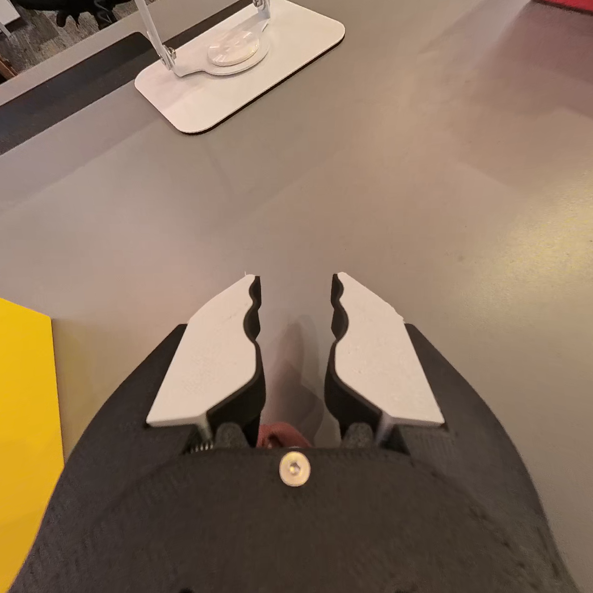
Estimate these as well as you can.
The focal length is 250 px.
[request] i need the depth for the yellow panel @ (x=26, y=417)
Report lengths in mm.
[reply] About 146 mm.
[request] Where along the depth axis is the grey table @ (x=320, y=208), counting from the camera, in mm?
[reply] Looks like 200 mm.
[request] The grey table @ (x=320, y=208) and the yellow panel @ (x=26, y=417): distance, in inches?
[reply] Estimated: 9.2 in.
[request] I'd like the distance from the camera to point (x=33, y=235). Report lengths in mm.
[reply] Depth: 239 mm.
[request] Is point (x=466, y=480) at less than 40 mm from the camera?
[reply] No.
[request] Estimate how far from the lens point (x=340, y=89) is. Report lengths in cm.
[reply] I'd say 25.1 cm.
